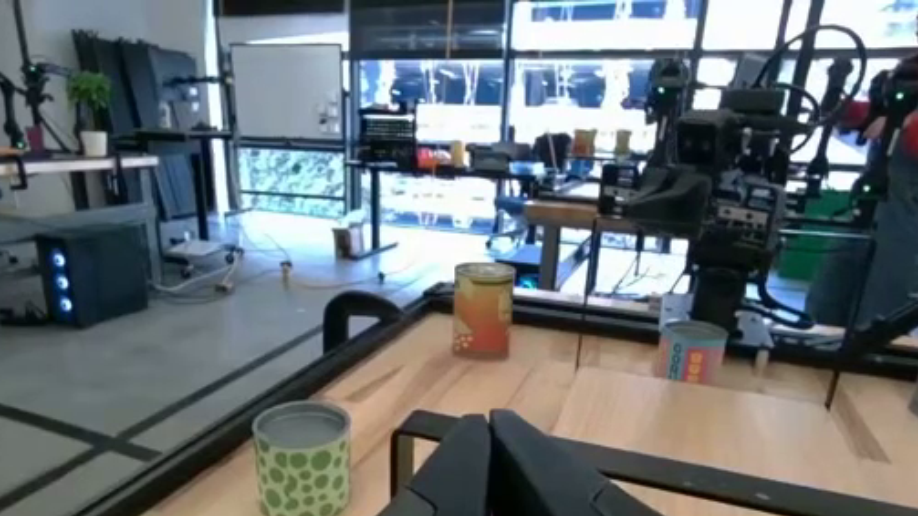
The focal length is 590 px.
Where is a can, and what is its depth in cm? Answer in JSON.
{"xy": [484, 279], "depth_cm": 64.2}
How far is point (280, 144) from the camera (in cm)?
485.5
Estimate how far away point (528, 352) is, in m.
0.69
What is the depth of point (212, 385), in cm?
238.2
